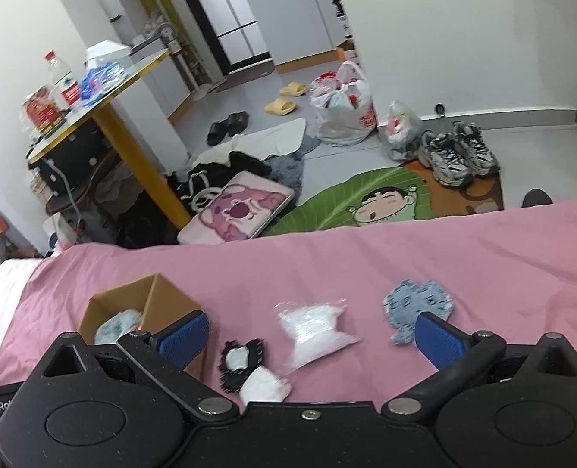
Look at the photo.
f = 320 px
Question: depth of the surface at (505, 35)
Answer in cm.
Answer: 78.2 cm.

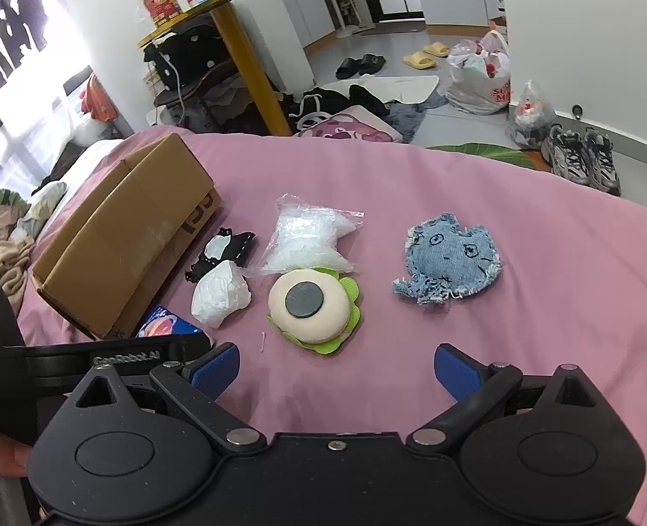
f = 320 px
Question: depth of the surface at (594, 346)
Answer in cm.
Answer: 12.1 cm.

